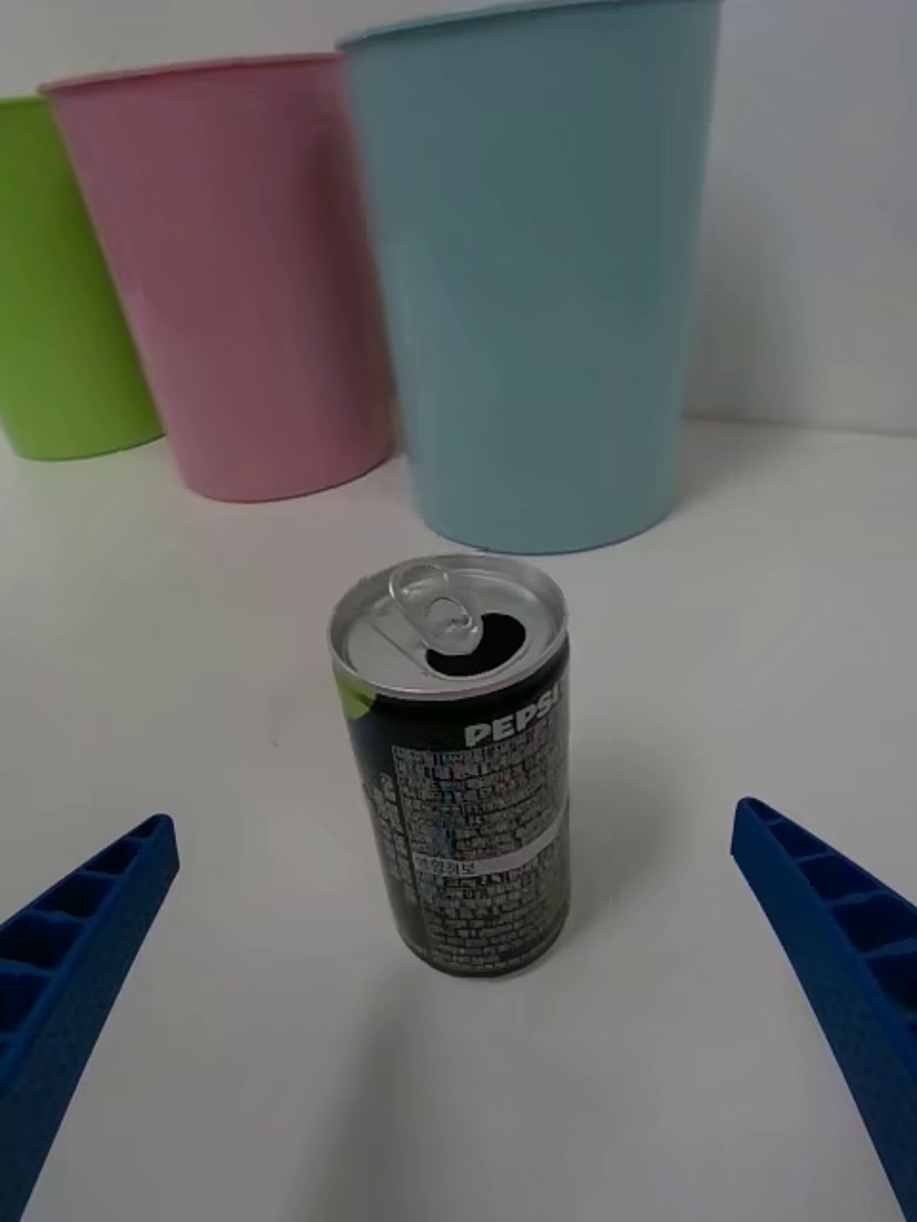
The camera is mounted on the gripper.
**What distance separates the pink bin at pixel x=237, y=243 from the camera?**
0.39 m.

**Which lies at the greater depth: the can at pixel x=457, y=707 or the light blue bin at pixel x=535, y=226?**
The light blue bin.

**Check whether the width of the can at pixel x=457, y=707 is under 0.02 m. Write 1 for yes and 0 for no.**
0

